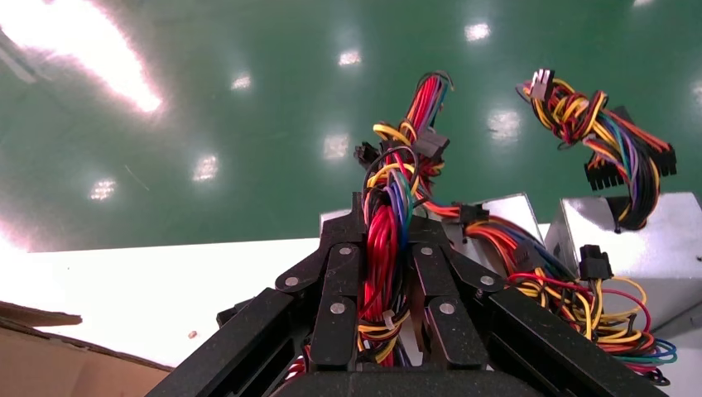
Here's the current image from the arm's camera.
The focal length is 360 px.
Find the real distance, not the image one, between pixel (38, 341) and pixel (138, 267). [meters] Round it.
0.25 m
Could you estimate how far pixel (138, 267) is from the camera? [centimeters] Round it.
51 cm
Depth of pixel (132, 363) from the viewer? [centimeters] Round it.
35 cm
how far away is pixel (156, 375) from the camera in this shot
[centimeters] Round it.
37 cm
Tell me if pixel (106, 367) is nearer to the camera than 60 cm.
yep
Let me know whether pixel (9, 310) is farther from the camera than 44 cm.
nope
